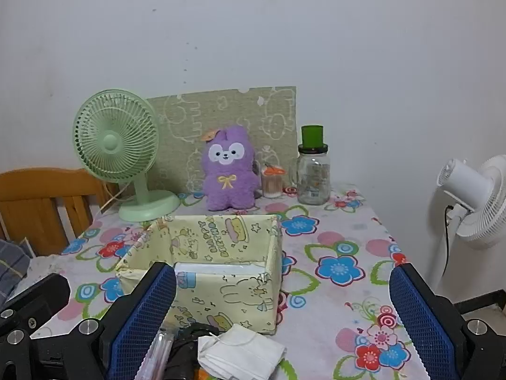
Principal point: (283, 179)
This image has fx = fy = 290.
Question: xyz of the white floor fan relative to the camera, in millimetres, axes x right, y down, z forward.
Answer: (568, 21, 646)

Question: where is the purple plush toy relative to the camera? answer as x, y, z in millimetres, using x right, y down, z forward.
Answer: (-121, -12, 680)

